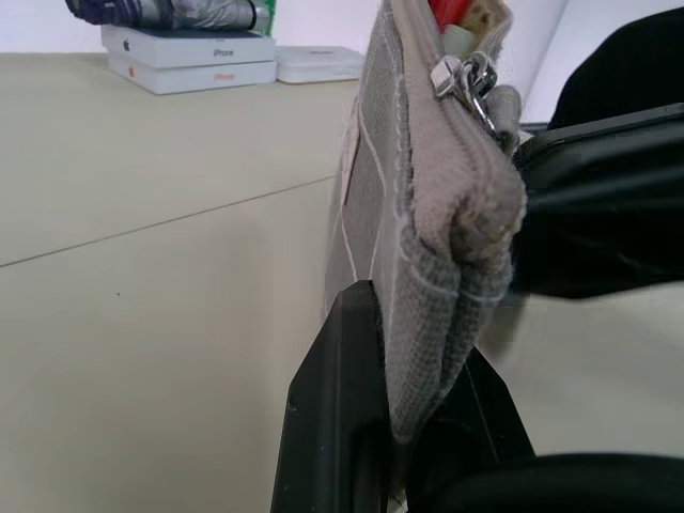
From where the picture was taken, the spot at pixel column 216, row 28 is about 50.2 cm away.
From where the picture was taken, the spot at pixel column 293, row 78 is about 56.3 cm away.
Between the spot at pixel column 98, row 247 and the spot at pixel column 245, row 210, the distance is 9.0 cm.
